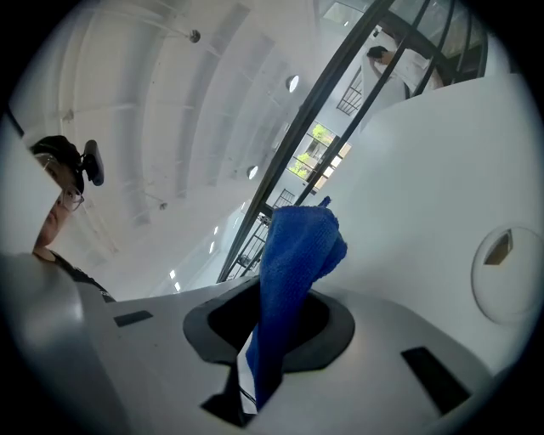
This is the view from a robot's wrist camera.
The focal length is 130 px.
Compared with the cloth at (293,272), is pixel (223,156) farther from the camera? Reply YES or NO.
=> YES
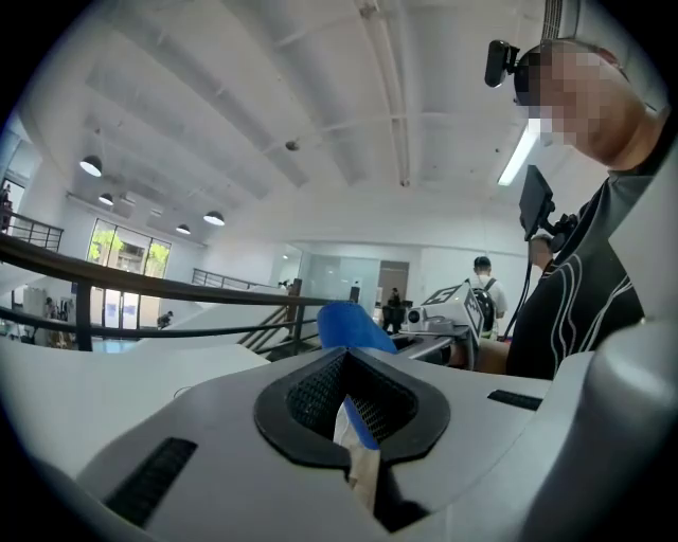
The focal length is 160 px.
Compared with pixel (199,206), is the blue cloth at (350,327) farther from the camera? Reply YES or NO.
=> NO
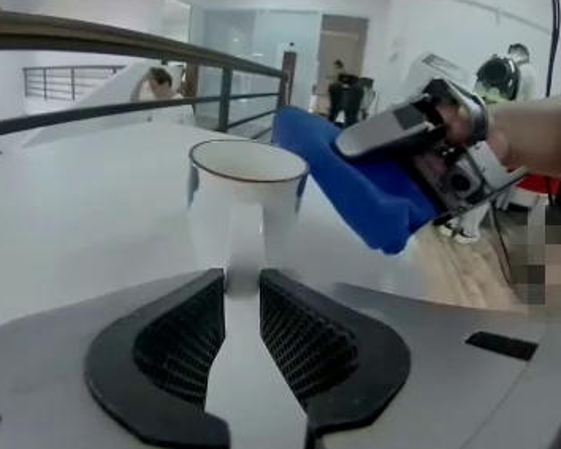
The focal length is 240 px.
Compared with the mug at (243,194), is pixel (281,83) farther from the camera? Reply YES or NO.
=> YES
